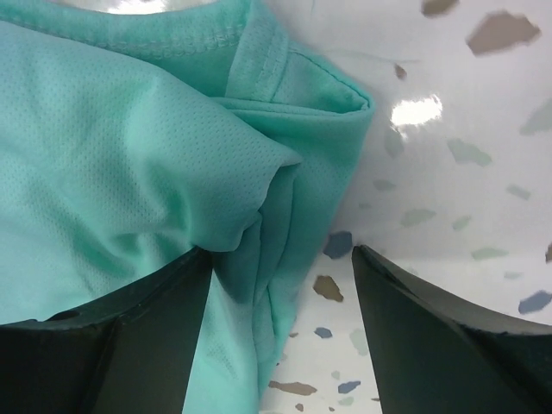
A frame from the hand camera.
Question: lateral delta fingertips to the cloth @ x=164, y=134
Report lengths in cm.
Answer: Left by 3.4 cm

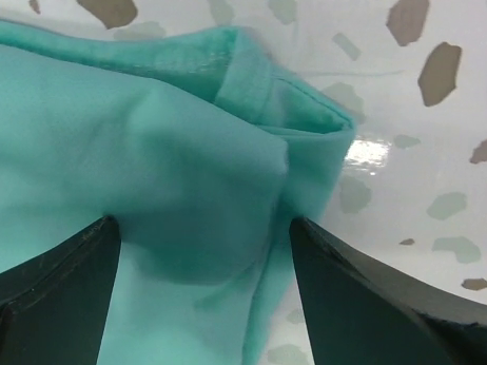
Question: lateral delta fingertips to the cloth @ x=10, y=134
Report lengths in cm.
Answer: Left by 5.8 cm

